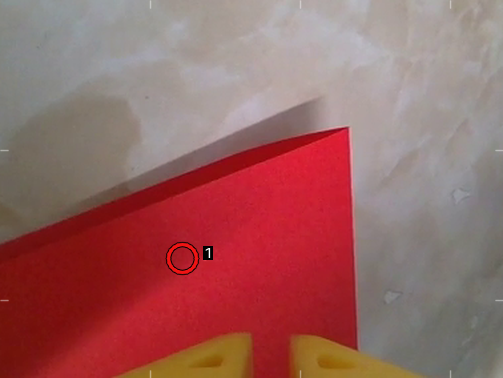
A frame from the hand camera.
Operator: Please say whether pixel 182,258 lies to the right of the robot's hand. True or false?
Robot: False.
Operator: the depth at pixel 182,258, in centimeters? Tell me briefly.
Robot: Looks like 10.8 centimetres.
